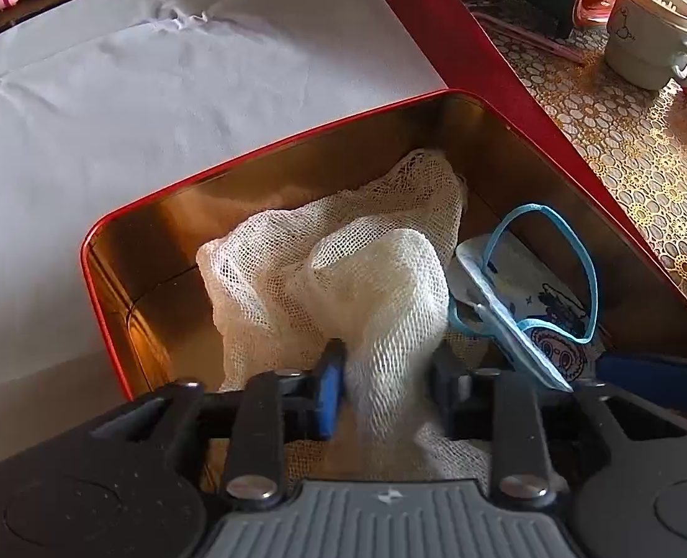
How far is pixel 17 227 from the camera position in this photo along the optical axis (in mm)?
209

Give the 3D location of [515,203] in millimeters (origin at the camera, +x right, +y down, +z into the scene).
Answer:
(76, -33, 193)

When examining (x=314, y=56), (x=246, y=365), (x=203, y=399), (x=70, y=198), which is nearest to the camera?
(x=203, y=399)

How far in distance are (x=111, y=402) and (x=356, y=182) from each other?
0.142 meters

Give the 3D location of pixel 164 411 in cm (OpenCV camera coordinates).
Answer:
(-3.6, 2.7, 8.6)

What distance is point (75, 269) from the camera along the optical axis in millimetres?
199

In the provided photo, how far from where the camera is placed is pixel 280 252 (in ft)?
0.593

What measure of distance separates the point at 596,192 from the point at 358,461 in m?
0.204

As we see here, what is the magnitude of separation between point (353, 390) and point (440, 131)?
13.4cm

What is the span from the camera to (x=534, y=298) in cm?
18.5

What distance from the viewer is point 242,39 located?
0.302 metres

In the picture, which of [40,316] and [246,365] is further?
[40,316]

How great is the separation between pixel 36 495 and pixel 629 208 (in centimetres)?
29.6

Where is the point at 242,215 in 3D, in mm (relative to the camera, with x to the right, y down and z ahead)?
(-40, -25, 181)

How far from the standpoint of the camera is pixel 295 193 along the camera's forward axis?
18.9cm

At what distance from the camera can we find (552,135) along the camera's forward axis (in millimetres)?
248

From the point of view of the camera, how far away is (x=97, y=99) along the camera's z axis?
10.39 inches

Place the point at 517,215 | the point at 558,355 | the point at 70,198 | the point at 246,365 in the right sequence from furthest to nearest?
1. the point at 70,198
2. the point at 517,215
3. the point at 558,355
4. the point at 246,365

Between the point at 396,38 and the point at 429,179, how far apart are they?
14.2 centimetres

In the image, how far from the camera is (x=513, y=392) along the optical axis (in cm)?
8.6

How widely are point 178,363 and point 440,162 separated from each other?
0.142 m

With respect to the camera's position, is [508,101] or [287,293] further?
[508,101]

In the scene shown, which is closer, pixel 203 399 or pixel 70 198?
pixel 203 399
